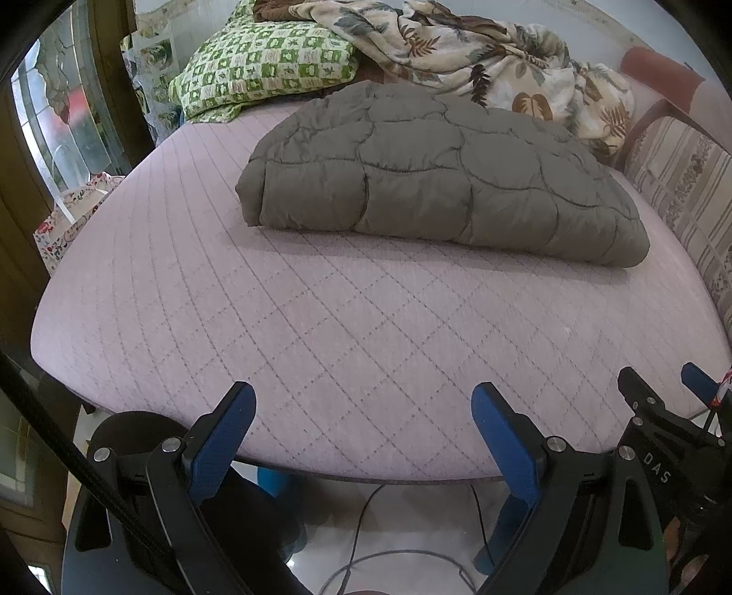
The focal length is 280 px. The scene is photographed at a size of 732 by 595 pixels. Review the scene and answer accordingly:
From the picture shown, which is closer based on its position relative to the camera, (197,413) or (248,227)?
(197,413)

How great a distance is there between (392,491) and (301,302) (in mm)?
479

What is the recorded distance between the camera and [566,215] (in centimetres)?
22.8

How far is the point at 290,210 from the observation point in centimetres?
25.3

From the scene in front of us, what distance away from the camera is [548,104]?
0.464 metres

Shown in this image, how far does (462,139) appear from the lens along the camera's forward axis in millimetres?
249

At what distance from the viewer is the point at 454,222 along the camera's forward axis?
25.0cm

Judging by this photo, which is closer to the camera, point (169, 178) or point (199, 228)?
point (199, 228)

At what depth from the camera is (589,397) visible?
194 millimetres

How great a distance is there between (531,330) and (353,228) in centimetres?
20.0

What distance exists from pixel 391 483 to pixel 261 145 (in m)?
0.353

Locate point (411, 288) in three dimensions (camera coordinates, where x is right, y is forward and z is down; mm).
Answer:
(43, 258, -16)

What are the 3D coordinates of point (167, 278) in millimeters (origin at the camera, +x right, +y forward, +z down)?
(-225, 265, -30)

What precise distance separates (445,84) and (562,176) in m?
0.463

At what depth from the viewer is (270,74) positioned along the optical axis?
47.3cm

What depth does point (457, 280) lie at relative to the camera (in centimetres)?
26.5

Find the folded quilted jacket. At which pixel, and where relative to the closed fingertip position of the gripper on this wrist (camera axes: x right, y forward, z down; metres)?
(439,183), offset (0.069, 0.101, -0.145)

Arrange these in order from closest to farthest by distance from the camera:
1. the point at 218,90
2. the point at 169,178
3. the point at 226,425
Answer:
the point at 226,425 < the point at 169,178 < the point at 218,90
